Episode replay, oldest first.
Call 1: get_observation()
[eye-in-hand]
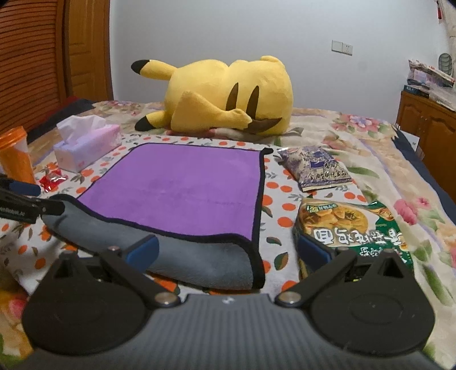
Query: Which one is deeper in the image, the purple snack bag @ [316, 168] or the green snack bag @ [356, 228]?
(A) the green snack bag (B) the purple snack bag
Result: B
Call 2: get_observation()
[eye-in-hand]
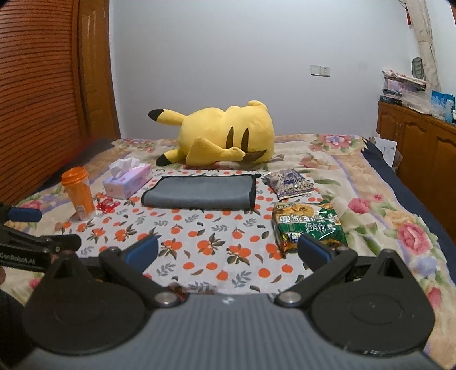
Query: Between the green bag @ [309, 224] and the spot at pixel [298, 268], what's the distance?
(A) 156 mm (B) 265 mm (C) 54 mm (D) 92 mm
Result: D
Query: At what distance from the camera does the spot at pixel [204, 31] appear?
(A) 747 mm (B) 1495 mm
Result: B
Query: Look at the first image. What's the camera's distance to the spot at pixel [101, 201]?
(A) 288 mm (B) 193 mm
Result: A
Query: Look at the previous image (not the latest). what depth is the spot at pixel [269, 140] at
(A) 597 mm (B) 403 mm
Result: A
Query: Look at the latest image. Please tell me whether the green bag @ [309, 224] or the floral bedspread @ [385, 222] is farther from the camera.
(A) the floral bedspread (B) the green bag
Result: A
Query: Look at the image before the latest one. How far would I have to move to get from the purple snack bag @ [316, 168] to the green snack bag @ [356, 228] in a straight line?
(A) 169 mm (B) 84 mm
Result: A
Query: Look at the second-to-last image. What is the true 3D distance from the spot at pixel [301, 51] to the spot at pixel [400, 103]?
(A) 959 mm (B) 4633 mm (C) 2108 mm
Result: A
